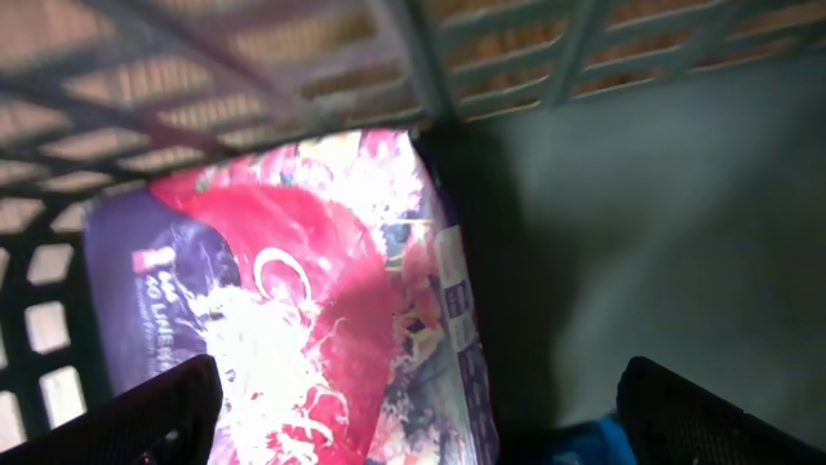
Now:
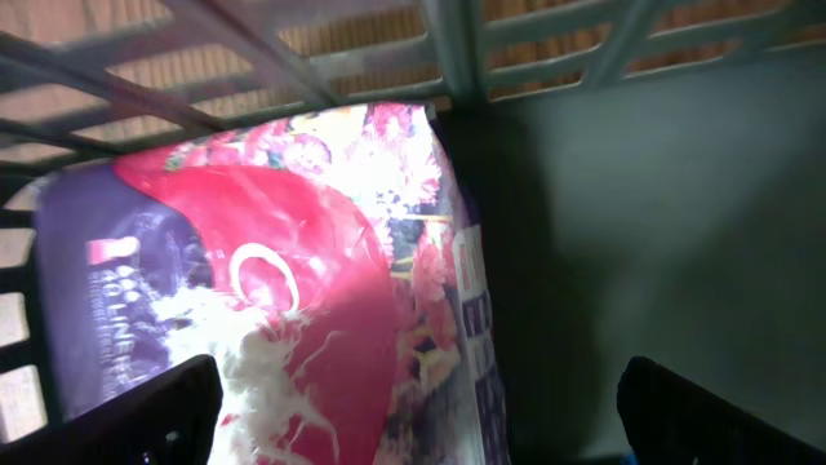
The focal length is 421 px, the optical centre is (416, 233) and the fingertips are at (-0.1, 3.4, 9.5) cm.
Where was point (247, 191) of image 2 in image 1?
[264, 206]
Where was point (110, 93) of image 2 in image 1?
[150, 131]
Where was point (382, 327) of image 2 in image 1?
[380, 312]
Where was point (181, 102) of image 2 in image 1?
[205, 134]
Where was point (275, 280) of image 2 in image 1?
[291, 278]
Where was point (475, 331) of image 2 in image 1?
[456, 312]
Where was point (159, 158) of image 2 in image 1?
[189, 181]
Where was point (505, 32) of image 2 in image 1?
[466, 74]
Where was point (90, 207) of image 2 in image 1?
[133, 224]
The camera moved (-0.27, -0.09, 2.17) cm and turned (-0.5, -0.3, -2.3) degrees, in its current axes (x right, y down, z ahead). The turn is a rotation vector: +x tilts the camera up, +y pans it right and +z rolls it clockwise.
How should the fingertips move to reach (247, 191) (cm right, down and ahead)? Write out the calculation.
Same point in image 1: (264, 206)
Lens distortion: small
With the camera's turn undone = (264, 206) rotated by (0.5, 0.3, 2.3) degrees = (268, 196)
Shift in x = 268 − 247 = 21 px
Pixels from centre = 268 − 416 = -148 px
Depth = (focal length × move right − pixels from centre × move ahead) / shift = (421 × (-0.27) − (-148) × 2.17) / 21 = (-113.67 − (-321.16)) / 21 = 207.49 / 21 = 9.9 cm
Right of the camera = (x − centre x) × depth / focal length = (247 − 416) × 9.9 / 421 = -4.0 cm
Down from the camera = (y − centre y) × depth / focal length = (191 − 233) × 9.9 / 421 = -1.0 cm
Offset = (right, down, depth) − fingertips = (-4.0, -1.0, 9.9) − (-0.1, 3.4, 9.5) = (-3.9, -4.4, 0.4) cm
Between the fingers? no
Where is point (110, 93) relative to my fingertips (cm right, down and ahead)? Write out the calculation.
Same point in image 1: (150, 131)
Lens distortion: small
With the camera's turn undone = (150, 131) rotated by (0.5, 0.3, 2.3) degrees = (157, 117)
Shift in x = 157 − 110 = 47 px
Pixels from centre = 157 − 416 = -259 px
Depth = (focal length × move right − pixels from centre × move ahead) / shift = (421 × (-0.27) − (-259) × 2.17) / 47 = (-113.67 − (-562.03)) / 47 = 448.36 / 47 = 9.5 cm
Right of the camera = (x − centre x) × depth / focal length = (110 − 416) × 9.5 / 421 = -6.9 cm
Down from the camera = (y − centre y) × depth / focal length = (93 − 233) × 9.5 / 421 = -3.2 cm
Offset = (right, down, depth) − fingertips = (-6.9, -3.2, 9.5) − (-0.1, 3.4, 9.5) = (-6.8, -6.6, 0.0) cm
Between the fingers? no
